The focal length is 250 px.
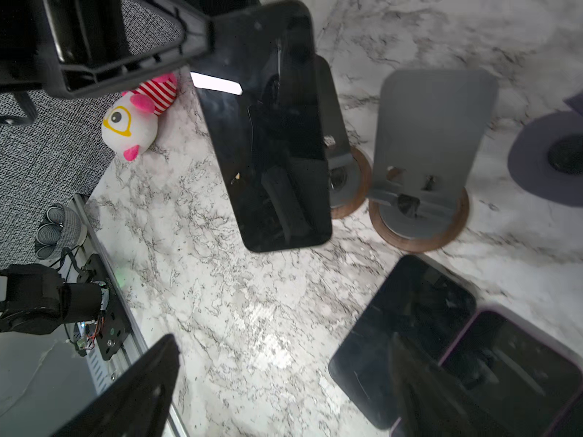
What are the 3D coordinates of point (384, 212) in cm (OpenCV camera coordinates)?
(10.1, -0.7, 27.1)

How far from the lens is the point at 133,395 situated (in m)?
0.068

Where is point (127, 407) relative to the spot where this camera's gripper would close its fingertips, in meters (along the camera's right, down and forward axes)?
(-0.039, 0.000, -0.031)

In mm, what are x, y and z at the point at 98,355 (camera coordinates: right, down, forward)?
(-343, 227, 427)

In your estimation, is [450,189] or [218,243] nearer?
[450,189]

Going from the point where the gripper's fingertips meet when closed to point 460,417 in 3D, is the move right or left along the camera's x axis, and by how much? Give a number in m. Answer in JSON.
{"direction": "right", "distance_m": 0.046}

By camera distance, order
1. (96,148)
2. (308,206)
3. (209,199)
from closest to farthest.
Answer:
(308,206), (209,199), (96,148)

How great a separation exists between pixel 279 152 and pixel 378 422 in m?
0.250

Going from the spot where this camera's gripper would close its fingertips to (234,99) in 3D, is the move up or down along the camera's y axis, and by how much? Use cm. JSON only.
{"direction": "up", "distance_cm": 11.2}

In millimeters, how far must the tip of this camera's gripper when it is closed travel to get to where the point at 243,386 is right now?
262

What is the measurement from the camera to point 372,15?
0.346m

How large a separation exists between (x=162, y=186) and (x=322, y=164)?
410mm

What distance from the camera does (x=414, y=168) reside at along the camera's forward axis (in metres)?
0.197

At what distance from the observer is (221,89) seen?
0.453 ft

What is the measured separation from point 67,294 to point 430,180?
0.539 metres

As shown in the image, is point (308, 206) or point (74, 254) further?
point (74, 254)

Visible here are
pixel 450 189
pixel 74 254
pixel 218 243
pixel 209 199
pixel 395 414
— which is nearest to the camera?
pixel 450 189

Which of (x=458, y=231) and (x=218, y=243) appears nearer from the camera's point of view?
(x=458, y=231)

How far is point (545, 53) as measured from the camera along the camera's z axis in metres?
0.250

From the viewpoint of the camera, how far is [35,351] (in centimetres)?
51.7

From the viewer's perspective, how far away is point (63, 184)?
58.1 centimetres

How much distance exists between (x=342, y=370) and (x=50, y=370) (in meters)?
0.593

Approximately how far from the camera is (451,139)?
0.558 ft

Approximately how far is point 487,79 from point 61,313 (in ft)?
1.881

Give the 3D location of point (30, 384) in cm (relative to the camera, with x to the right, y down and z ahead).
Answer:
(-54.2, 32.3, 49.6)

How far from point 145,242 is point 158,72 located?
39.1cm

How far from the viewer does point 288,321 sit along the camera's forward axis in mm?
302
